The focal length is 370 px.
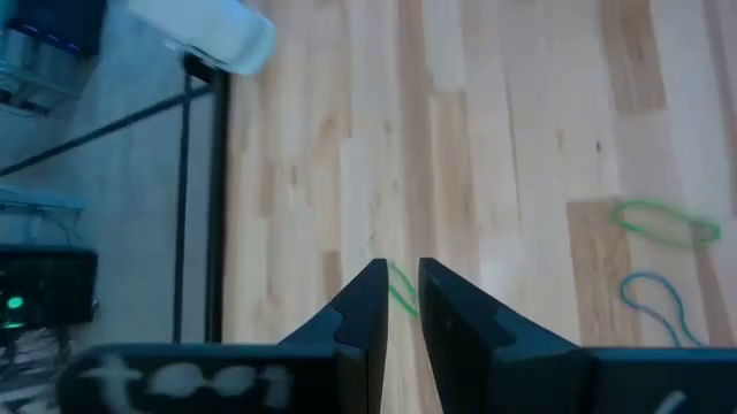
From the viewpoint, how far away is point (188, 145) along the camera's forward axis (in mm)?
2080

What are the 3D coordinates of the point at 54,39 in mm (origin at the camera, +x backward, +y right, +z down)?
(-2590, -2217, -1201)

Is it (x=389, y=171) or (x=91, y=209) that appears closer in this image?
(x=389, y=171)

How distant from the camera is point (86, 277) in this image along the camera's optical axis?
94.79 inches

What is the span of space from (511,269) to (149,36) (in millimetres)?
2906

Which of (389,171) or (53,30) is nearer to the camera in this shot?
(389,171)

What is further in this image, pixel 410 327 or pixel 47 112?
pixel 47 112

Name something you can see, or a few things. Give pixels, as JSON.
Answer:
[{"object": "thin green band", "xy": [401, 291]}]

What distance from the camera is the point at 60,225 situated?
2.661 metres

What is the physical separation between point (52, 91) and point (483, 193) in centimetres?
369.7

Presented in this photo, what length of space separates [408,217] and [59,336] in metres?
3.127

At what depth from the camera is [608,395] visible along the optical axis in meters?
0.037

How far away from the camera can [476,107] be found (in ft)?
1.375

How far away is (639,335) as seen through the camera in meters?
0.318

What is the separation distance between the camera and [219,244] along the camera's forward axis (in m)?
0.592

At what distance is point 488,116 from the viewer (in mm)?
410

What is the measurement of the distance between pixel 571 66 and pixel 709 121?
12.6 cm

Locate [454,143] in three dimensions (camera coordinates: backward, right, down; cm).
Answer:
(-42.6, 9.5, -7.7)
